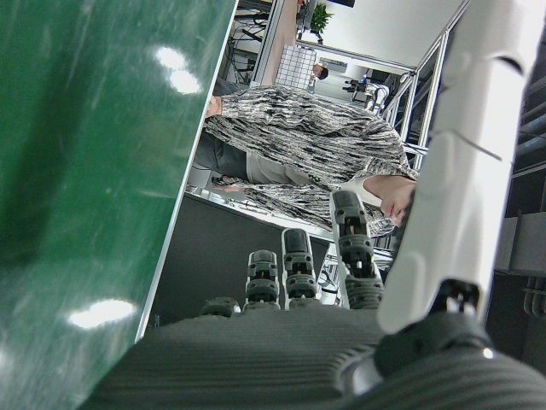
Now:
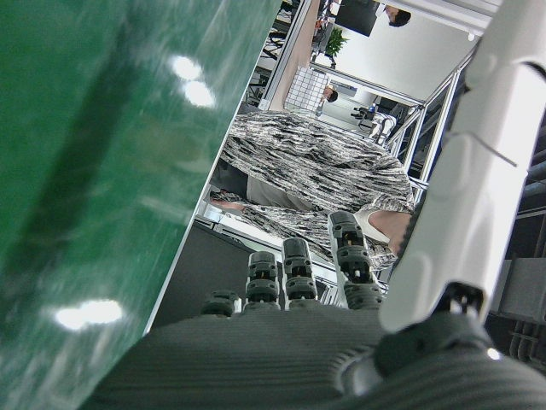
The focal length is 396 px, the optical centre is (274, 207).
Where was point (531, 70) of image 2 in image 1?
moved
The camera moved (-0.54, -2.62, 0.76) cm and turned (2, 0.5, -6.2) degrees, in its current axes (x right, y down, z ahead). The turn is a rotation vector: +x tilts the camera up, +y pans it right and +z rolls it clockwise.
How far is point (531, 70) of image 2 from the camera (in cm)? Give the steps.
Same point in image 1: it moved, so can't triangulate
Depth ≈ 7.3 cm
